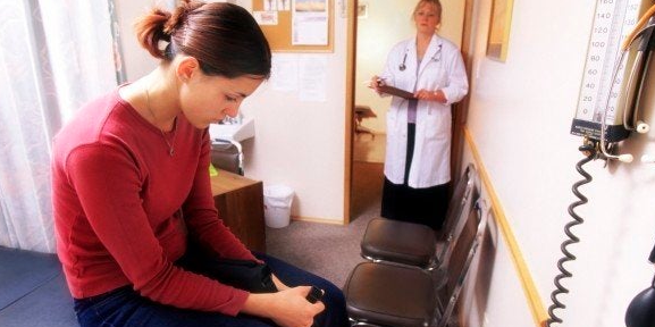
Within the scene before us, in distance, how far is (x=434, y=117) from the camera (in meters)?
2.34

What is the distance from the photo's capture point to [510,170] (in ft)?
4.13

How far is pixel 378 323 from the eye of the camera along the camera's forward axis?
1.35 metres

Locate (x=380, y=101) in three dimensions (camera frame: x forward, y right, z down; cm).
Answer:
(458, 62, -72)

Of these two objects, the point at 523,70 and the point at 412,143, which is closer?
the point at 523,70

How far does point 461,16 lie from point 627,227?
305 centimetres

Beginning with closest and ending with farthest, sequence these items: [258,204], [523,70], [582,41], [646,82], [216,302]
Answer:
[646,82] → [582,41] → [216,302] → [523,70] → [258,204]

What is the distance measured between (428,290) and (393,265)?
0.19 meters

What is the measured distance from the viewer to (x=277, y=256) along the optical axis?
2.49 metres

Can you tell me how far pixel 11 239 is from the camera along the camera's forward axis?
67.4 inches

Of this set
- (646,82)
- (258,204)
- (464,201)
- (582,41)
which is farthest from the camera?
(258,204)

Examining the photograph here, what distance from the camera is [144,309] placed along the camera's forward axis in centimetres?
93

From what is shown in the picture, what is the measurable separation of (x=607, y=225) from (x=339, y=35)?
6.79 ft

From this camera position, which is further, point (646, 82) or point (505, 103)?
point (505, 103)

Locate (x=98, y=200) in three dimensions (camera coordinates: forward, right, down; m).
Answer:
(0.80, -0.47, 0.08)

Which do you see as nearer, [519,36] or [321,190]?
[519,36]

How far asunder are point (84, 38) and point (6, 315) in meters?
1.13

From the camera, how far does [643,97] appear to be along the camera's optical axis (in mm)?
568

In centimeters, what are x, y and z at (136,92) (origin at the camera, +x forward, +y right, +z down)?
(92, -46, -17)

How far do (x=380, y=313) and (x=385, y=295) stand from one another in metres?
0.09

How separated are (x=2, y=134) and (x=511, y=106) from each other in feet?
6.64

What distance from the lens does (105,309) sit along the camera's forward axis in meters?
0.93

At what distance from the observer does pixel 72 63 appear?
166cm
